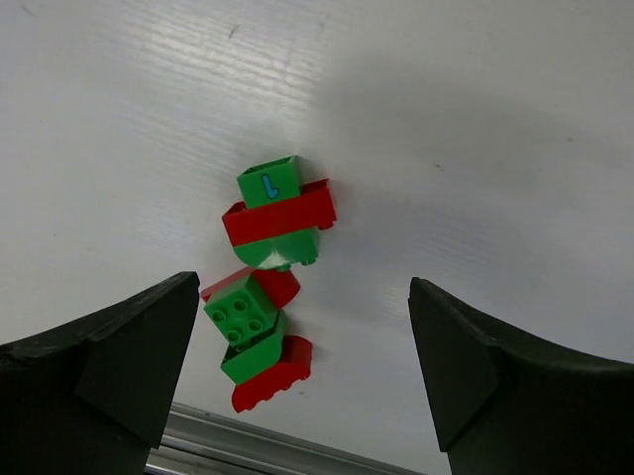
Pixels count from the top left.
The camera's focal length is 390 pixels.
Q: Is the square green plastic brick located at 271,182 too wide to fit in a gripper that opens to 9 mm?
A. Yes B. No
A: A. Yes
Q: Which way in the image, up or down, should the robot move the lego located at 245,360 to put it at the square green plastic brick located at 271,182?
A. up B. down
A: A. up
Q: If the lego located at 245,360 were slid to the green studded brick located at 280,251, which way would it move in the image, down or up?
A. down B. up
A: B. up
